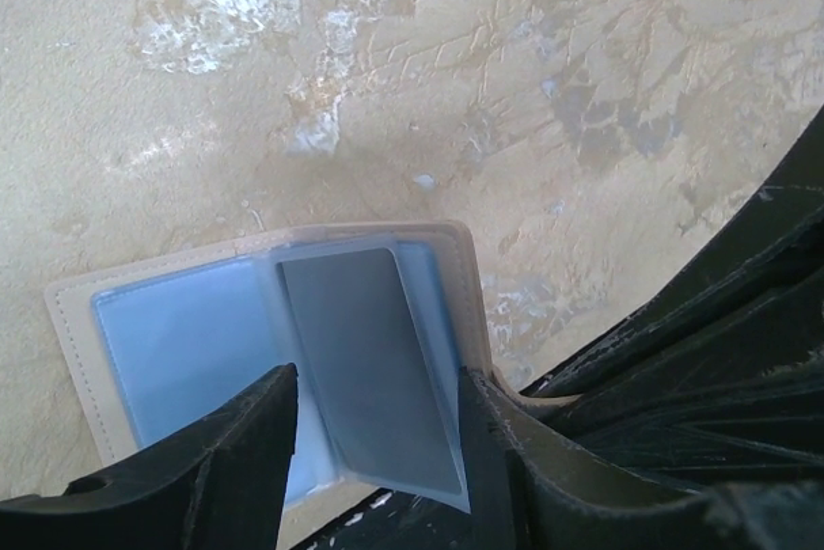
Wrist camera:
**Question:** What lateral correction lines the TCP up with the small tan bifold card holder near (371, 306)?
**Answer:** 0.002 m left or so.

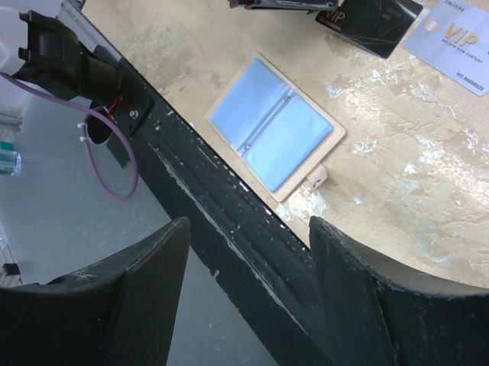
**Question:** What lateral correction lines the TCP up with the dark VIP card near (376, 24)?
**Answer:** 0.124 m right or so.

